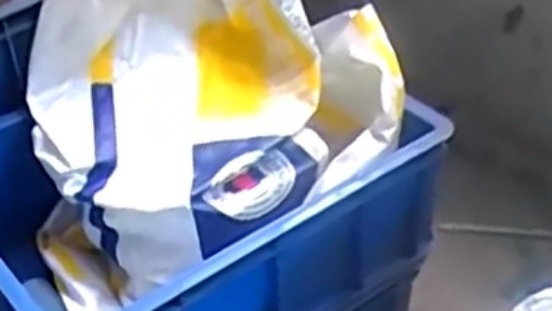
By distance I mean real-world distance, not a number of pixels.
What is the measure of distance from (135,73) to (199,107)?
0.08 m

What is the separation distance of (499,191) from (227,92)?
1.838 feet

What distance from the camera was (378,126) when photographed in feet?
2.76

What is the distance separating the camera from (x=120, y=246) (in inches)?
33.83

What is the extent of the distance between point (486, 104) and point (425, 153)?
45.0 centimetres

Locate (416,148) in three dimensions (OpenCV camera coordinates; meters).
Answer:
(0.117, -0.005, 0.842)

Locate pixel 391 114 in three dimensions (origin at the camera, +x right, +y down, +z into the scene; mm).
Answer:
(96, -33, 843)

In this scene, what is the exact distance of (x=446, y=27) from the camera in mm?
1312

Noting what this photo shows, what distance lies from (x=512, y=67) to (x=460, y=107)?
95 millimetres

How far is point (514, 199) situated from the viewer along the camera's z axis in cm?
135.3

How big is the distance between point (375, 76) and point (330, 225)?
142mm

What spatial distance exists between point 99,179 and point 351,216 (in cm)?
22.2

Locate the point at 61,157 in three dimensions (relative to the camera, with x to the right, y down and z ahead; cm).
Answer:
(-19.2, 0.2, 88.4)

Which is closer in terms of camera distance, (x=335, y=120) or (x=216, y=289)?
(x=216, y=289)

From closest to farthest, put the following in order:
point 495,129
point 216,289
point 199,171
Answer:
point 216,289, point 199,171, point 495,129

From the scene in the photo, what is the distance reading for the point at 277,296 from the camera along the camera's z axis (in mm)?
822

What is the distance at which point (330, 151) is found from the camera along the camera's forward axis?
883mm

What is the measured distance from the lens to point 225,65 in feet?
3.22

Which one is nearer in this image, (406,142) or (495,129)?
(406,142)

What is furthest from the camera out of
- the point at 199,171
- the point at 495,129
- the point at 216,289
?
the point at 495,129

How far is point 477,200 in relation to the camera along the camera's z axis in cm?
135.8

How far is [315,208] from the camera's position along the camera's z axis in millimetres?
804

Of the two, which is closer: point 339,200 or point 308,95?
point 339,200
